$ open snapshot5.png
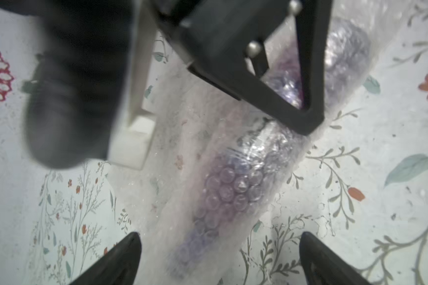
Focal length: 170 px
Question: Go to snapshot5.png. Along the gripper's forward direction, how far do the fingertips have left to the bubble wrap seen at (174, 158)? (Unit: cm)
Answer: 11.4

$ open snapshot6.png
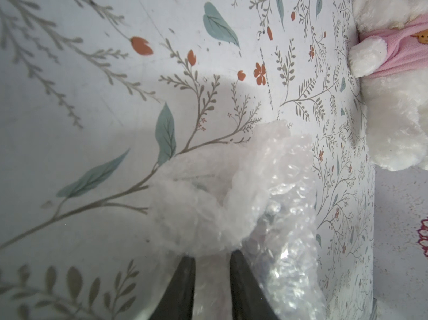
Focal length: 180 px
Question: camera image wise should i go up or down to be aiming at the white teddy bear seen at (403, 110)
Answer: up

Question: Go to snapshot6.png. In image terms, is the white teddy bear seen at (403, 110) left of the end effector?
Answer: no

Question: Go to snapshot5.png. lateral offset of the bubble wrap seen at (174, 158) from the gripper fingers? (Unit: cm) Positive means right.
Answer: -6.0

